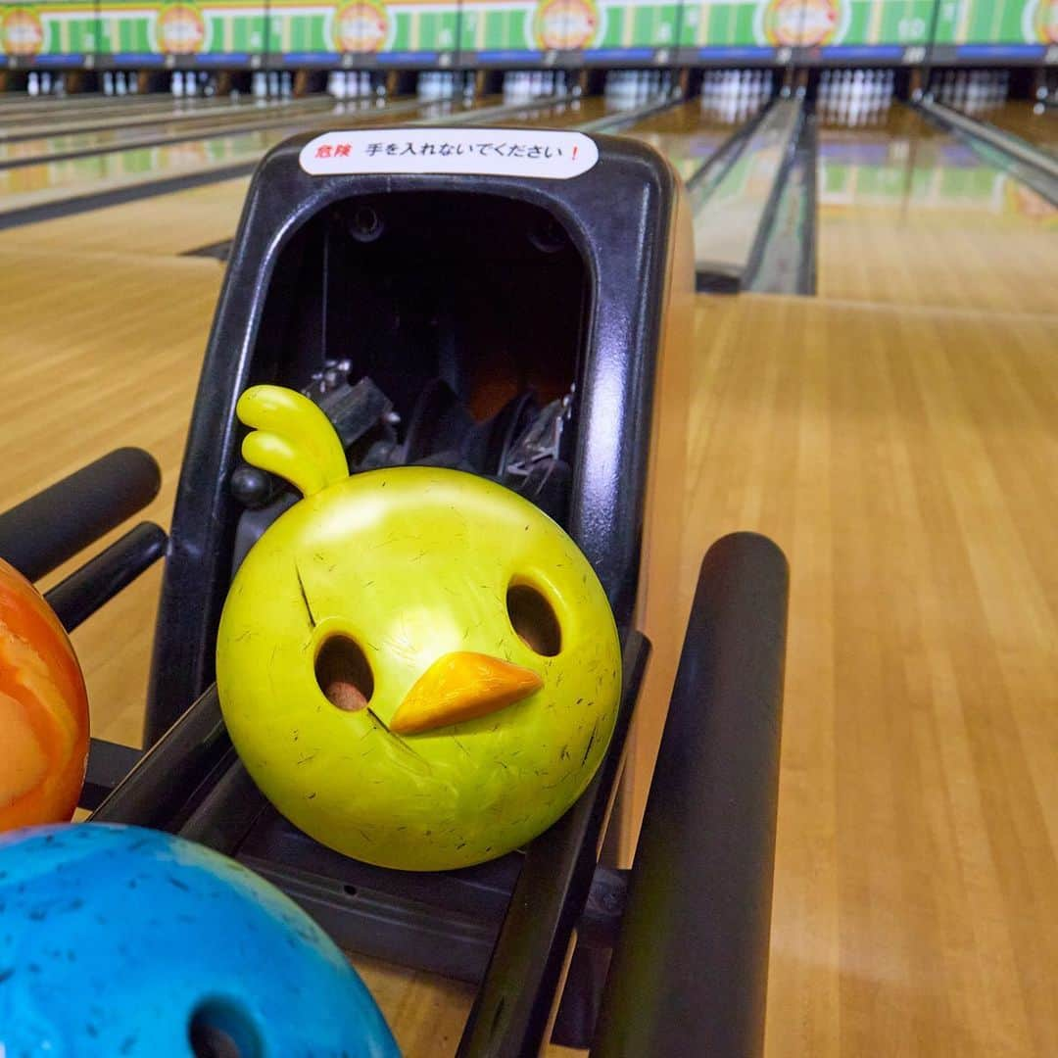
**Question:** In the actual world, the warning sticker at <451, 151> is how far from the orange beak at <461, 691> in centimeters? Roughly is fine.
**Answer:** 51

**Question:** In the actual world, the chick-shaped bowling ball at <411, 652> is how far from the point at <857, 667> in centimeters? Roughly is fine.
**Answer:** 93

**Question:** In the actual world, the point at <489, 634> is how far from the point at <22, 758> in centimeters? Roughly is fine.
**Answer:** 25

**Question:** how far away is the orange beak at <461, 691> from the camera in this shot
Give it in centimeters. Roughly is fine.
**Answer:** 85

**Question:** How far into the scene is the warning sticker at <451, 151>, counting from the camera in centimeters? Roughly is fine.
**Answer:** 122

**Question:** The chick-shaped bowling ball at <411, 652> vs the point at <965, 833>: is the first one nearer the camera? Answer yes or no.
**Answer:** yes

